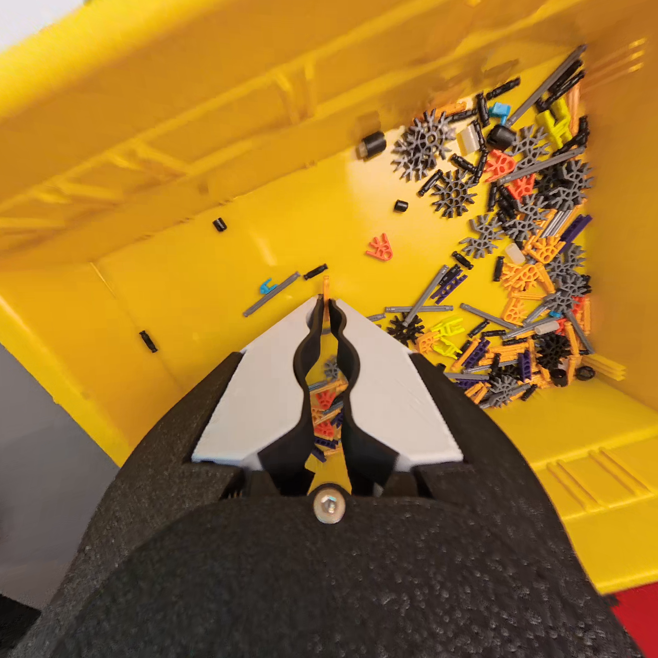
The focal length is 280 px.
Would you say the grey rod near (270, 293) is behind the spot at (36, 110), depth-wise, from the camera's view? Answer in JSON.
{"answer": true}
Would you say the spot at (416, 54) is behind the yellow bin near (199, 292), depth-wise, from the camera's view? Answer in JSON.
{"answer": false}
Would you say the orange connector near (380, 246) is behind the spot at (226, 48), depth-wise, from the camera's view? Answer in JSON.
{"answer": true}
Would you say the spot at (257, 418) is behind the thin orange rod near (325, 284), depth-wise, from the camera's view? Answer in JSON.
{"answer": false}
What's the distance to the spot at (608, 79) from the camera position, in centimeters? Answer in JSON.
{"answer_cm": 11.7}
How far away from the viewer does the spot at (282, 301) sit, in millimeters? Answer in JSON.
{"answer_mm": 162}
